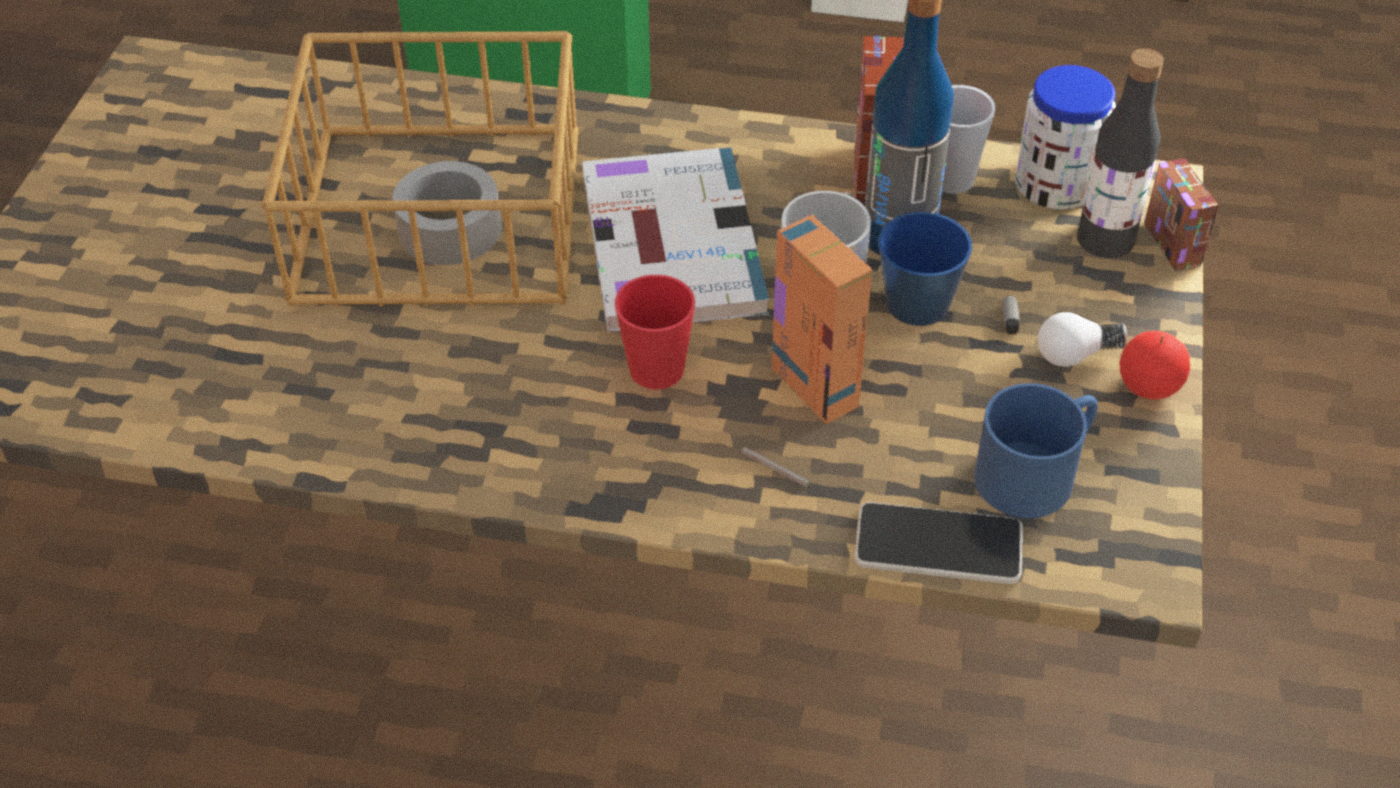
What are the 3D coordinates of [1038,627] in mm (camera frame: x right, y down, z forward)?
(475, 328, 2437)

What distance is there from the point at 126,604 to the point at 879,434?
4.319 ft

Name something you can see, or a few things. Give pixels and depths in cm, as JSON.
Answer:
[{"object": "plug", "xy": [1011, 315], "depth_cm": 171.5}, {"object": "bottle", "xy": [910, 126], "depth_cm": 166.3}]

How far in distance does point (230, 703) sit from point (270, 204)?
3.135 feet

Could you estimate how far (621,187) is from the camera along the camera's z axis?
183.7cm

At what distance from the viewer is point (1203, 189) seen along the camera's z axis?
5.703 ft

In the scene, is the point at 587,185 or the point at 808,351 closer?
the point at 808,351

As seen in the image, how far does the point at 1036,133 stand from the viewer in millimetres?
1785

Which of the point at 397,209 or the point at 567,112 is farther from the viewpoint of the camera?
the point at 567,112

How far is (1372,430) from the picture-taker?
268.2 centimetres

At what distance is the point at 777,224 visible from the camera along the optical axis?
1829 millimetres

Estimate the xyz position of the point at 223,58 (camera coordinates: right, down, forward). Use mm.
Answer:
(-555, -391, 2025)

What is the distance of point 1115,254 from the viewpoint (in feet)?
5.87

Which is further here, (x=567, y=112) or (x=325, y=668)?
(x=325, y=668)

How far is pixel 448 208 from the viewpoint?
5.414 ft

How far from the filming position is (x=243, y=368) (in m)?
1.69

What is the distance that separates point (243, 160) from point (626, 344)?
1.795 ft

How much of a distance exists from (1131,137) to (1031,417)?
0.31 m
